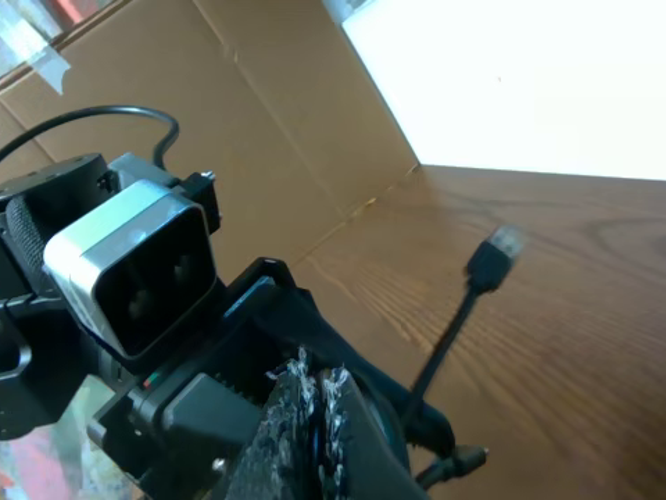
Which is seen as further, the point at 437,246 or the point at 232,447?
the point at 437,246

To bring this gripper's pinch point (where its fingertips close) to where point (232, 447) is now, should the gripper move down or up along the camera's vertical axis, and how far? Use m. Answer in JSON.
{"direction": "down", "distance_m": 0.026}

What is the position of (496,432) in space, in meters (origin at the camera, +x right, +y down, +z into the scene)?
(0.147, 0.166, 0.416)

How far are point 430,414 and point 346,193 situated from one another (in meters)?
0.866

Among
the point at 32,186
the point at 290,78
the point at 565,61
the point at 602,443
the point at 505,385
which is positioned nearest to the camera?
the point at 32,186

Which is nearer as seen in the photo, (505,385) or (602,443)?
(602,443)

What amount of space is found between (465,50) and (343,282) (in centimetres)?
41.8

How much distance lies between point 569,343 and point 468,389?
10.7 centimetres

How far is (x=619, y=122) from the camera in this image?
554 millimetres

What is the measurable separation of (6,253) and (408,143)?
917 mm

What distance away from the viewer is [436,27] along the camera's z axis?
0.702 meters

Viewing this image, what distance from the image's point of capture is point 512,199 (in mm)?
708

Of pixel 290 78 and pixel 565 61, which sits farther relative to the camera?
pixel 290 78

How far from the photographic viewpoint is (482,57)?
0.667m

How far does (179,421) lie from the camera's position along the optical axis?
0.456 ft

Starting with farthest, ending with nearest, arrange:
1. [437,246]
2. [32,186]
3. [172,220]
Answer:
[437,246] → [32,186] → [172,220]

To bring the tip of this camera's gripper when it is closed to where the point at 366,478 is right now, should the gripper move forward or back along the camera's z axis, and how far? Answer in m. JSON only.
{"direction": "back", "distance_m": 0.038}

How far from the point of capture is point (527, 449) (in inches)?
15.28

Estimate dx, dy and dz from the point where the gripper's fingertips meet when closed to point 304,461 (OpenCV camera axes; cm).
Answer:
(0.1, -0.2, -2.5)

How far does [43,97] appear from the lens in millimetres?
752

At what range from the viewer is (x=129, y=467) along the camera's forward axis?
152mm

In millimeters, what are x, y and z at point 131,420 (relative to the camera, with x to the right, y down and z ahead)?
(-71, 60, 154)

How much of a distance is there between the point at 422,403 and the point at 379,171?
35.38 inches

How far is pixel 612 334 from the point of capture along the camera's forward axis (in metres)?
0.432

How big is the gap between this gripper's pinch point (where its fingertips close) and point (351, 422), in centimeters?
2.6

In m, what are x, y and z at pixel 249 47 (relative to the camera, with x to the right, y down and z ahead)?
(-0.162, -0.390, 0.857)

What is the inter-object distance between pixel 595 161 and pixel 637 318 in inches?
10.75
